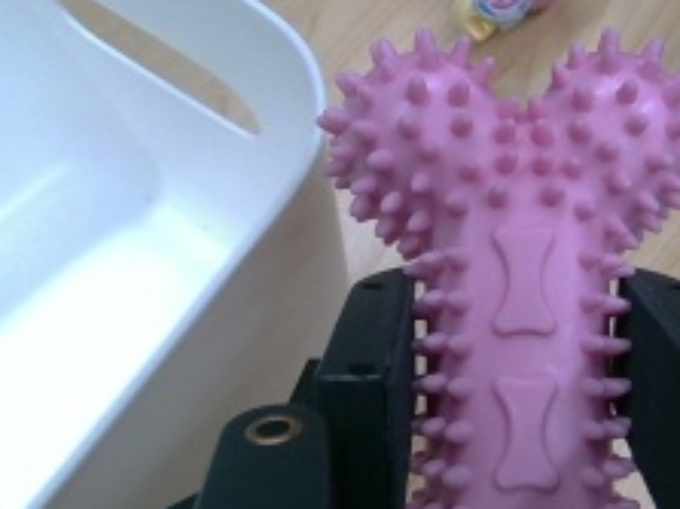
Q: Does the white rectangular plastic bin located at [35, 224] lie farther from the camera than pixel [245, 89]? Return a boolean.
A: True
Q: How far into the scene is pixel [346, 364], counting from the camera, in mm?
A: Roughly 73 mm
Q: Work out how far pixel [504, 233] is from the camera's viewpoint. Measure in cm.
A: Roughly 8 cm
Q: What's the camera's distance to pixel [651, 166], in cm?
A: Roughly 8 cm
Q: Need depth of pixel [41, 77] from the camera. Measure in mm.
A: Roughly 263 mm
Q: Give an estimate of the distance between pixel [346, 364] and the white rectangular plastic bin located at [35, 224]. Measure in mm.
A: Roughly 256 mm
